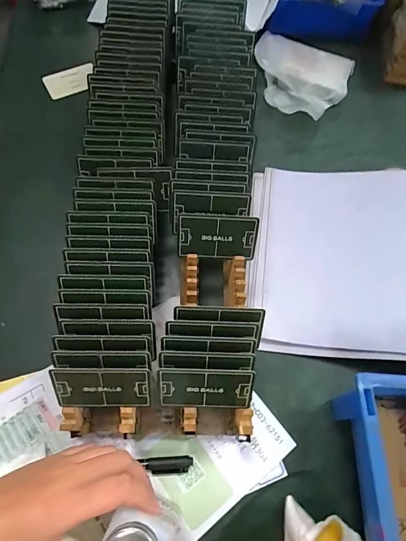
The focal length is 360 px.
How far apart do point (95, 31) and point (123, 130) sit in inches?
14.37

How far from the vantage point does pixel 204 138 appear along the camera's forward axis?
41.2 centimetres

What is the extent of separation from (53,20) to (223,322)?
65.8 cm

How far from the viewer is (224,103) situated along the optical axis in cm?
43.2

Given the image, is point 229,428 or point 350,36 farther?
point 350,36

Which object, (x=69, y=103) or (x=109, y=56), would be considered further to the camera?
(x=69, y=103)

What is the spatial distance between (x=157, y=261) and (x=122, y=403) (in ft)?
0.620

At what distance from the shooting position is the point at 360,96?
0.592 meters

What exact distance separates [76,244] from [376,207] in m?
0.385

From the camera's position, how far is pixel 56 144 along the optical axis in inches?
20.43

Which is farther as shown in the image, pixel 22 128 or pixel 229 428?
pixel 22 128

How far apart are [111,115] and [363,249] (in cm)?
36.0

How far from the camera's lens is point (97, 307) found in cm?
32.6

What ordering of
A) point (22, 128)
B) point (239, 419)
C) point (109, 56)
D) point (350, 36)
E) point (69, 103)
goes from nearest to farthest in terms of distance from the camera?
1. point (239, 419)
2. point (109, 56)
3. point (22, 128)
4. point (69, 103)
5. point (350, 36)

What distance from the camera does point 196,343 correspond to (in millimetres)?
318

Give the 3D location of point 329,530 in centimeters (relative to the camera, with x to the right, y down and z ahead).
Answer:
(11.9, 24.4, 33.7)

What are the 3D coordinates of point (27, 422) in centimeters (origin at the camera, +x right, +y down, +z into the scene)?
(-18.6, 16.2, 38.1)

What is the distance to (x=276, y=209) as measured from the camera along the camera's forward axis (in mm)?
512

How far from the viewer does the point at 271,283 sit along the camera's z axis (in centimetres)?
47.6

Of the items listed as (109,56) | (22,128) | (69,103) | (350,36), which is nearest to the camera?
(109,56)

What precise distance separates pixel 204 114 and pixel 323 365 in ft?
1.069

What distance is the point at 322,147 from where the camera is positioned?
542 mm

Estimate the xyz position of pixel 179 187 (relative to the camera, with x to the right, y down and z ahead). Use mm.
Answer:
(-25, -88, 382)
